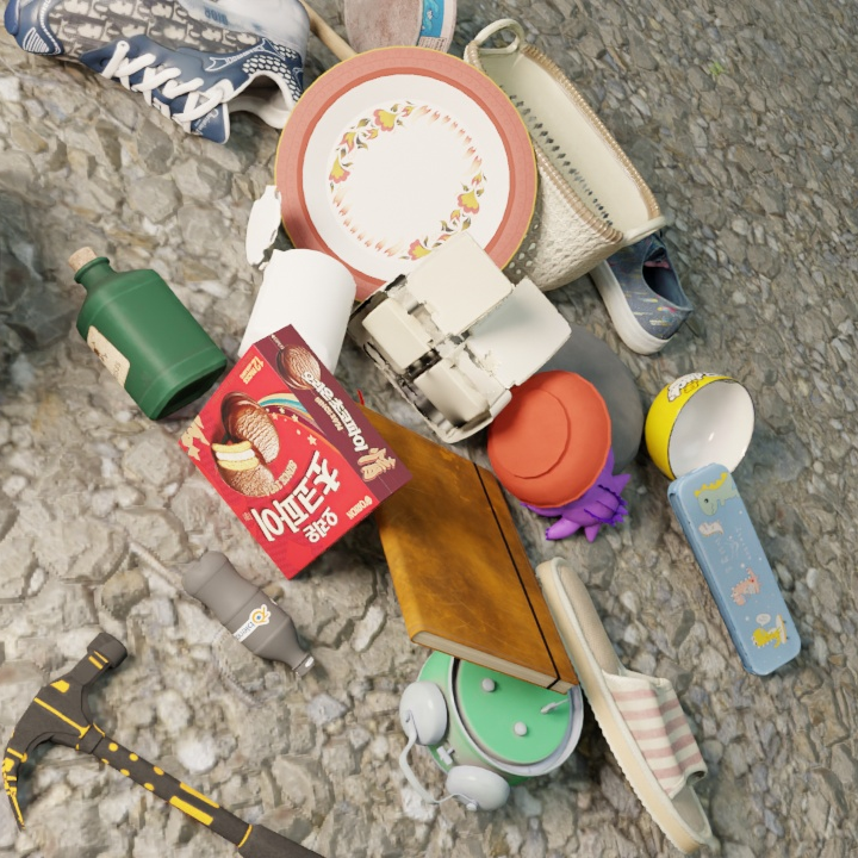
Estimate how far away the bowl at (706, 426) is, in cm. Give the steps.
Opposite edges: (644, 426), (754, 426)
Real size across the line of sight ≈ 11.0 cm
Size in pixels = 754 - 644 = 110 px
Focal length ≈ 1090 px
Distance from the camera = focal length × real size / size in pixels = 1090 × 11.0 / 110 = 109.0 cm
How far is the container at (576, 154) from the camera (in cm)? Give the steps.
Opposite edges: (472, 39), (604, 260)
Real size across the line of sight ≈ 25.3 cm
Size in pixels = √((604 - 472)² + (260 - 39)²) = 257 px
Distance from the camera = focal length × real size / size in pixels = 1090 × 25.3 / 257 = 107.3 cm
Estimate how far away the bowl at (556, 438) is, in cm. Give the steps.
Opposite edges: (549, 371), (549, 507)
Real size across the line of sight ≈ 11.7 cm
Size in pixels = 507 - 371 = 136 px
Distance from the camera = focal length × real size / size in pixels = 1090 × 11.7 / 136 = 93.8 cm
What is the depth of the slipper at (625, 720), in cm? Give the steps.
Opposite edges: (561, 558), (705, 846)
Real size across the line of sight ≈ 26.8 cm
Size in pixels = √((705 - 561)² + (846 - 558)²) = 322 px
Distance from the camera = focal length × real size / size in pixels = 1090 × 26.8 / 322 = 90.7 cm
